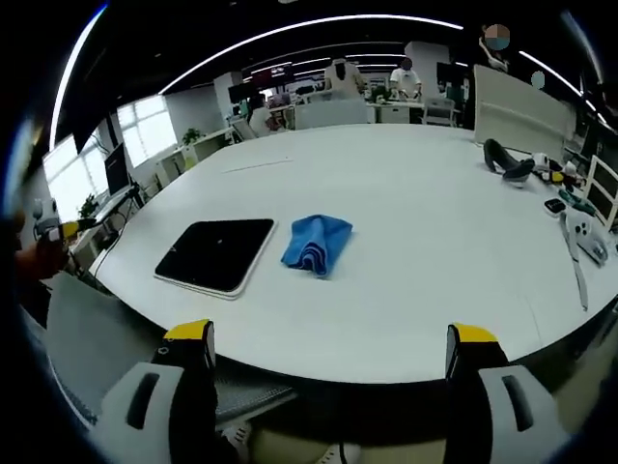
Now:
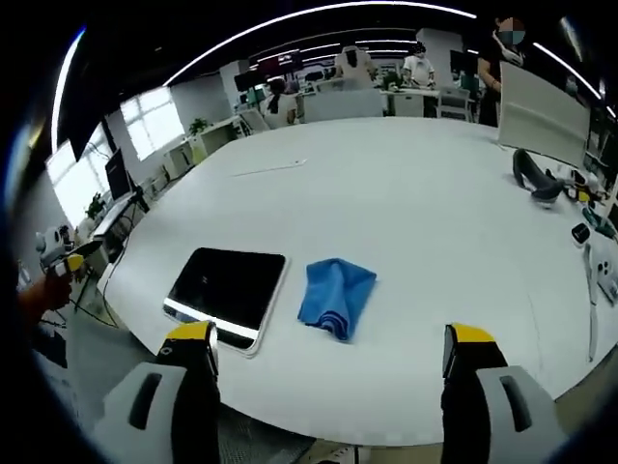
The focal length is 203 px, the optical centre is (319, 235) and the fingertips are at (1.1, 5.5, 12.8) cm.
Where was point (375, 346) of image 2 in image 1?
[352, 281]
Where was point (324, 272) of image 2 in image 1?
[307, 226]
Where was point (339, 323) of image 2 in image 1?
[318, 255]
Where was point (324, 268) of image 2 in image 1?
[307, 222]
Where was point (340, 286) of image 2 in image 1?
[320, 233]
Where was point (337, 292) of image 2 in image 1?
[317, 236]
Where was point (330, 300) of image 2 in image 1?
[311, 238]
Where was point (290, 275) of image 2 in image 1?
[276, 234]
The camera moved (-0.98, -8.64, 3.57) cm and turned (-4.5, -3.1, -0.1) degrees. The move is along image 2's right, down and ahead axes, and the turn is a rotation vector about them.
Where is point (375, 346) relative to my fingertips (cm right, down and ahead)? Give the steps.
Match in image 1: (352, 281)
Lens distortion: too large to triangulate
Depth by eye ≈ 19.5 cm
Right of the camera ≈ 6.1 cm
Down from the camera ≈ 12.3 cm
Offset = (right, down, depth) − fingertips = (6.1, 12.3, 19.5) − (1.1, 5.5, 12.8) = (5.0, 6.8, 6.7) cm
Between the fingers? no
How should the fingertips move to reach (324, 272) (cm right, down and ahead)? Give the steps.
Match in image 1: (307, 226)
Lens distortion: small
Corrected for the turn = (307, 226) rotated by (4.5, 3.1, 0.1) degrees = (318, 210)
Shift in y = 210 − 272 = -62 px
Pixels from centre = 210 − 235 = -25 px
Depth = (focal length × move down − pixels from centre × move ahead) ÷ shift = (203 × (-8.64) − (-25) × 3.57) ÷ (-62) = (-1753.92 − (-89.25)) ÷ (-62) = -1664.67 ÷ (-62) = 26.8 cm
Right of the camera = (x − centre x) × depth ÷ focal length = (324 − 319) × 26.8 ÷ 203 = 0.7 cm
Down from the camera = (y − centre y) × depth ÷ focal length = (272 − 235) × 26.8 ÷ 203 = 4.9 cm
Offset = (right, down, depth) − fingertips = (0.7, 4.9, 26.8) − (1.1, 5.5, 12.8) = (-0.4, -0.6, 14.0) cm
Between the fingers? no
